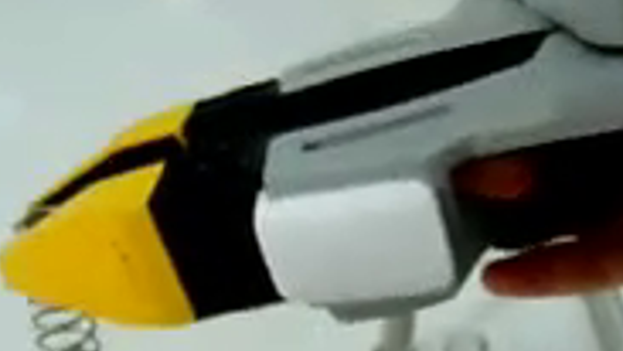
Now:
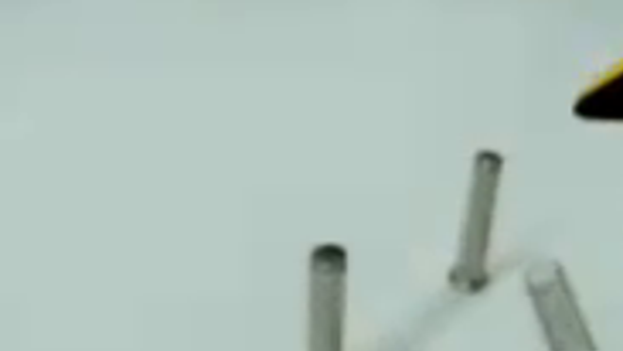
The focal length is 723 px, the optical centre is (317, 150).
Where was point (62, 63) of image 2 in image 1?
[138, 73]
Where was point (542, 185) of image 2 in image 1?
hidden
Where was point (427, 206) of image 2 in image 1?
hidden
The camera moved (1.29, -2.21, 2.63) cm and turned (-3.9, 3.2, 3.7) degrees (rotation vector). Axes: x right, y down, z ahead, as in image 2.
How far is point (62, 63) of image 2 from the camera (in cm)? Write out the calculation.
In image 1: (138, 73)
Lens distortion: too large to triangulate
Depth by eye ≈ 50.4 cm
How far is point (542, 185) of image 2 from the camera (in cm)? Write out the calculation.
In image 1: hidden, so can't triangulate
Depth by eye ≈ 36.5 cm
